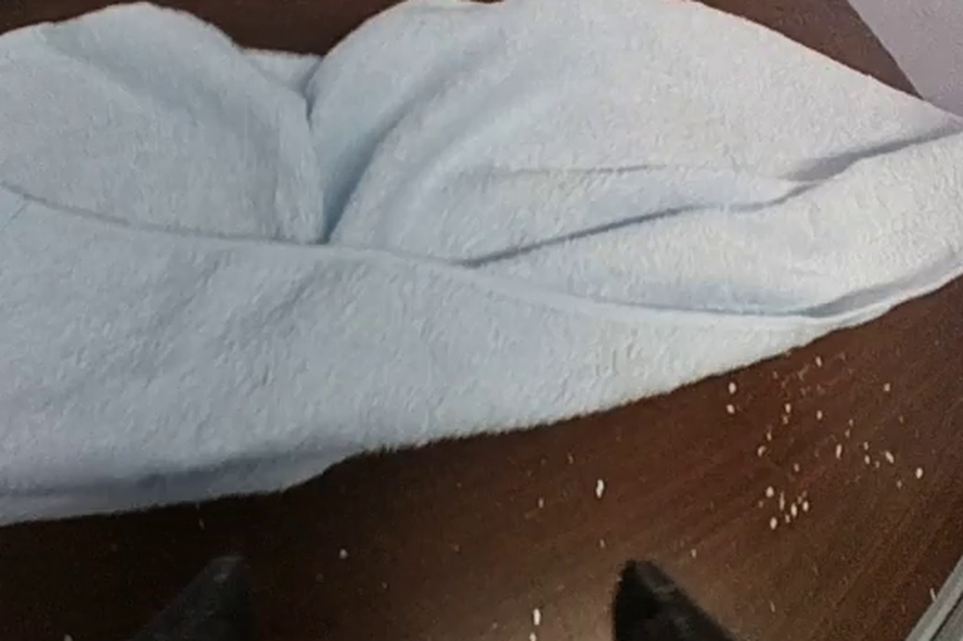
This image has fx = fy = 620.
Question: Gripper needs to face the pale blue towel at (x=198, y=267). What's the shift across and up/down?
Answer: Correction is 7.5 cm to the left and 1.2 cm up.

Question: Looking at this photo, what's the depth of the pale blue towel?
Answer: I'd estimate 18.7 cm.

